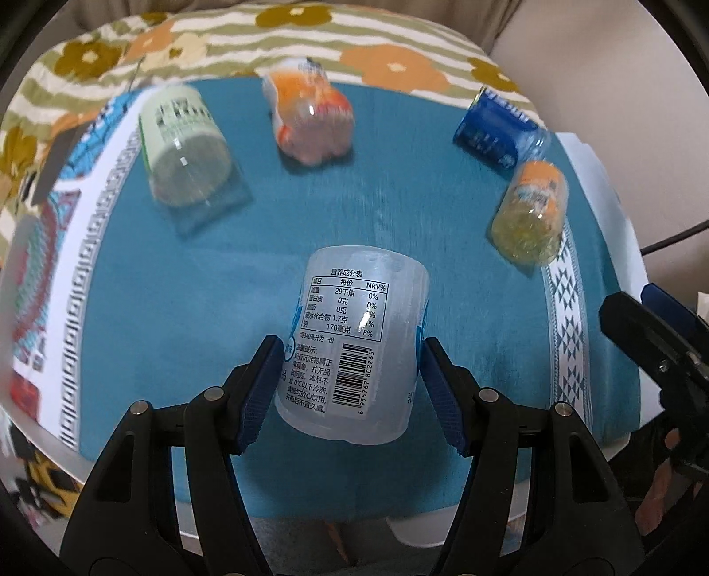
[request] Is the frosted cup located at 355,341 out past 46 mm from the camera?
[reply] yes
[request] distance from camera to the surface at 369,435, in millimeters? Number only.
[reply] 82
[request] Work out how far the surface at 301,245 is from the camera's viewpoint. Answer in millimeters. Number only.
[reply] 180
